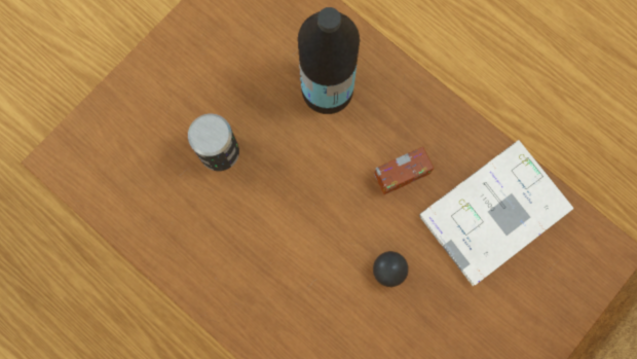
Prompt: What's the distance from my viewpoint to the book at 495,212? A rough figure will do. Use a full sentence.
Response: The range from the camera to the book at 495,212 is 1.3 metres.

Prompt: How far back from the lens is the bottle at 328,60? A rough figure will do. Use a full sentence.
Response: The distance between the lens and the bottle at 328,60 is 1.1 metres.

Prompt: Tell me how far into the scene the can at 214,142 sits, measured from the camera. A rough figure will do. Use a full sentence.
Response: From where the picture was taken, the can at 214,142 is about 1.2 metres away.

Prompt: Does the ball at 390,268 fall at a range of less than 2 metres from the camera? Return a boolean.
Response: true

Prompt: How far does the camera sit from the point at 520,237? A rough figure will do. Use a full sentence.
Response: In camera coordinates, the point at 520,237 has a depth of 1.3 metres.

